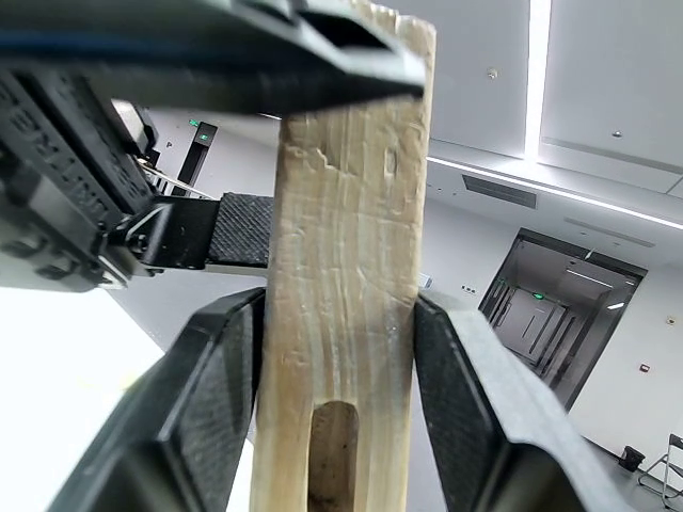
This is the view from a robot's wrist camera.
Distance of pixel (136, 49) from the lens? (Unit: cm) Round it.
6
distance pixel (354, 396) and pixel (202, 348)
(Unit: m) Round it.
0.04
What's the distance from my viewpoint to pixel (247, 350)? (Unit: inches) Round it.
3
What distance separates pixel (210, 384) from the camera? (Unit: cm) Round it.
6
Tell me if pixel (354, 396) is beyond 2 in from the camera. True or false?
true
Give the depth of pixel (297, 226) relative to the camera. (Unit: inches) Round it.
3
